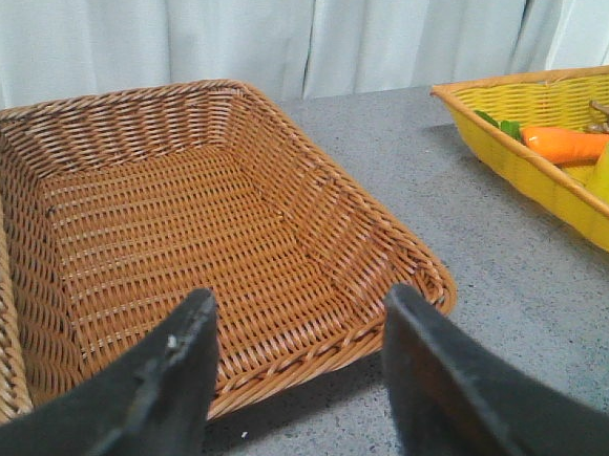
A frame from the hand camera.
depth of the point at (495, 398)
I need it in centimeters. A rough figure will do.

about 7 centimeters

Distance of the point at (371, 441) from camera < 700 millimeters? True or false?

true

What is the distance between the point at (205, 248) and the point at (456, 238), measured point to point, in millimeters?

about 213 millimeters

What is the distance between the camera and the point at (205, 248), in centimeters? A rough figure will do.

about 39 centimeters

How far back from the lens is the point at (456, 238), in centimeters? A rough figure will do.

about 45 centimeters

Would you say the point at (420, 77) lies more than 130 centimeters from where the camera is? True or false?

false

